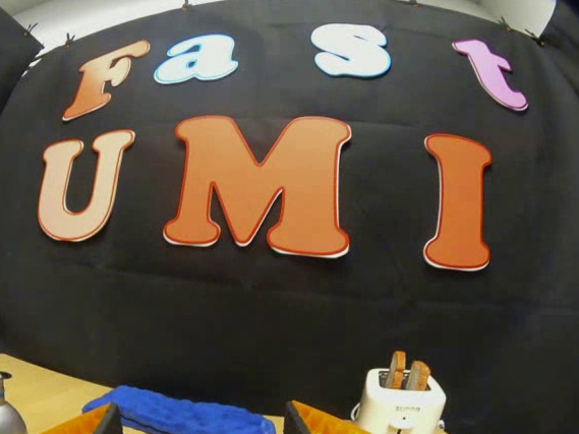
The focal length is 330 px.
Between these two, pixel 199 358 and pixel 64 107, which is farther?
pixel 64 107

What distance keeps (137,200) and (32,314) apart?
44.3 centimetres

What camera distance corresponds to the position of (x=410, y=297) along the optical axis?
55.9 cm

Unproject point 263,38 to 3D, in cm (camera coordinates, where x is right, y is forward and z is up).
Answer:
(-3.0, 77.0, 56.1)

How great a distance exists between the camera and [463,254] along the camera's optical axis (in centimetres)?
55.1

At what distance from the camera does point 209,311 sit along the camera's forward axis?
1.936 ft

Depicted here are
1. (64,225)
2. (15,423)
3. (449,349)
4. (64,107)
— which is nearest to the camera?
(15,423)

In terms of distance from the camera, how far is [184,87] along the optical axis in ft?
2.418

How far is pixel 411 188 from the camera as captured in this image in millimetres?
591

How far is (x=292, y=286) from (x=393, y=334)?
221 millimetres

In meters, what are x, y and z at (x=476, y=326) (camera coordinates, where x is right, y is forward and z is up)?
(0.385, 0.530, -0.213)

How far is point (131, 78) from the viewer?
0.784 m

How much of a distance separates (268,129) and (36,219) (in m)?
0.639

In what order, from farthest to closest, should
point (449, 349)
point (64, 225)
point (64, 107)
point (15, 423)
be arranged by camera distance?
point (64, 107)
point (64, 225)
point (449, 349)
point (15, 423)

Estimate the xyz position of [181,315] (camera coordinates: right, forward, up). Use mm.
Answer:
(-210, 591, -222)

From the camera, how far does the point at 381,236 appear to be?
0.583 m

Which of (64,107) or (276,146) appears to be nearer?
(276,146)

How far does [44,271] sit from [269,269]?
21.93 inches

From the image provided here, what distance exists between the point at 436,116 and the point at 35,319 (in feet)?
3.564

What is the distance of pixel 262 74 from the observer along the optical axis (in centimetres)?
71.9

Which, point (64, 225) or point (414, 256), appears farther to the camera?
point (64, 225)

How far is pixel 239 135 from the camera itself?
26.13 inches

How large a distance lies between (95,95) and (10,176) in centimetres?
39.1
